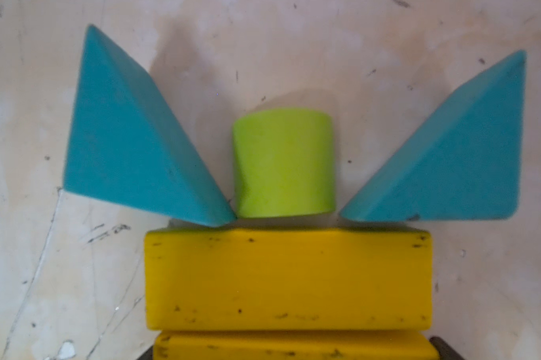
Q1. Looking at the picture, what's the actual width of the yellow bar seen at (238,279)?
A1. About 2.9 cm, judging by the image.

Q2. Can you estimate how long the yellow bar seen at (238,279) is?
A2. Somewhere around 9.0 cm.

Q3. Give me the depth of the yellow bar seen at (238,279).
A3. It's roughly 8.4 cm from the lens.

